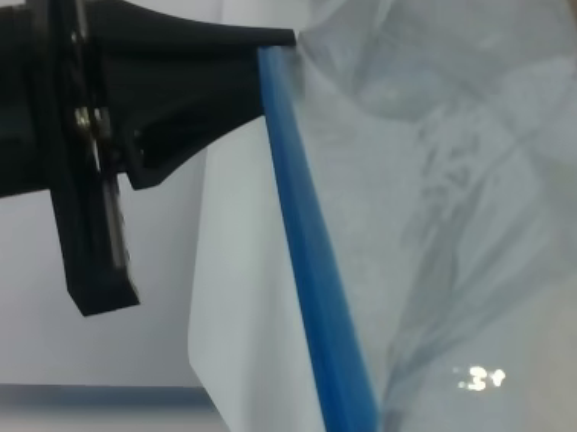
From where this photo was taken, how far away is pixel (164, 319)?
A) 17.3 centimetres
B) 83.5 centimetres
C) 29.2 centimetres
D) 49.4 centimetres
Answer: B
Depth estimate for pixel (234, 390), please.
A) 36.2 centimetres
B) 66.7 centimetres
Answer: B
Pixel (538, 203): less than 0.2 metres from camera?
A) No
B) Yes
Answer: A
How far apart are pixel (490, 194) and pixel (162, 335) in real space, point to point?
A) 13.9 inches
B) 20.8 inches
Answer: B
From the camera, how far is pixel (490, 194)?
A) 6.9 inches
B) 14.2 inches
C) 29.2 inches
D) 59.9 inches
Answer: B
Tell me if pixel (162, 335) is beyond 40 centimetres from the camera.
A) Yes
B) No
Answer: A
